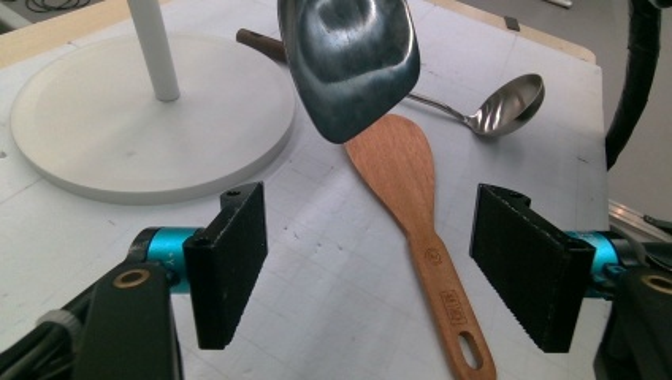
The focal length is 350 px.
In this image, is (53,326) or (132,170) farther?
(132,170)

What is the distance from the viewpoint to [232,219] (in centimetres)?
8.1

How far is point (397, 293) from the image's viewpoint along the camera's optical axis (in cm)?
21.5

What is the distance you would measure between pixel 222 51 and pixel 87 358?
13.29 inches

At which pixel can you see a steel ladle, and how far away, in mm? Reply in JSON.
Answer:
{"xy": [509, 103], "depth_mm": 323}

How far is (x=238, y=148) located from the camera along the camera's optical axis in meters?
0.258

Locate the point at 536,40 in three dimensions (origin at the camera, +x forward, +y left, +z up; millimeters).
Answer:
(523, -307, 229)

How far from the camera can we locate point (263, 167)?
0.864 ft

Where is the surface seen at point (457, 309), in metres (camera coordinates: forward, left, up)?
(0.205, -0.072, -0.072)

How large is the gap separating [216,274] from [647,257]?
95mm

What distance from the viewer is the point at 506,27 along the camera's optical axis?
0.530 meters

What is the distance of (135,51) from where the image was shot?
31.4 centimetres

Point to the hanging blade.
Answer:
[349,54]

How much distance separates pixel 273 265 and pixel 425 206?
117mm

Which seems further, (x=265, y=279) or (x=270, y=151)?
(x=270, y=151)

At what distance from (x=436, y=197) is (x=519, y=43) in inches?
13.60

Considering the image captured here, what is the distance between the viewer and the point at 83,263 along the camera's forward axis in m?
0.197

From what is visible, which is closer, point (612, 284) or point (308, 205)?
point (612, 284)

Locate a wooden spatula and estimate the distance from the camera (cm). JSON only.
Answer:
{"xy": [412, 197], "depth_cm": 25.8}

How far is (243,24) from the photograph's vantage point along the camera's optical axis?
1.298 feet
